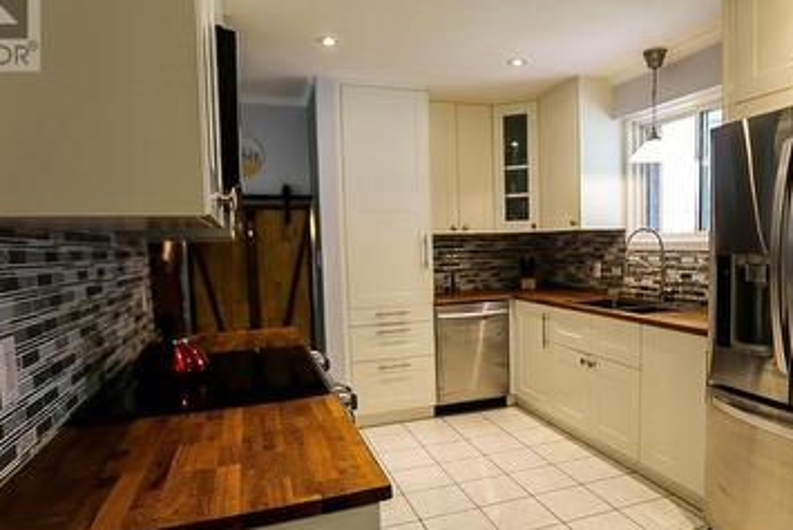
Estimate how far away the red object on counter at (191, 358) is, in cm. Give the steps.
Endpoints: (187, 338), (187, 374)
True span: about 12.4 cm
Span in pixels = 374 - 338 = 36 px
Focal length: about 560 px
Depth = focal length * true span / span in pixels = 560 * 12.4 / 36 = 192.9 cm
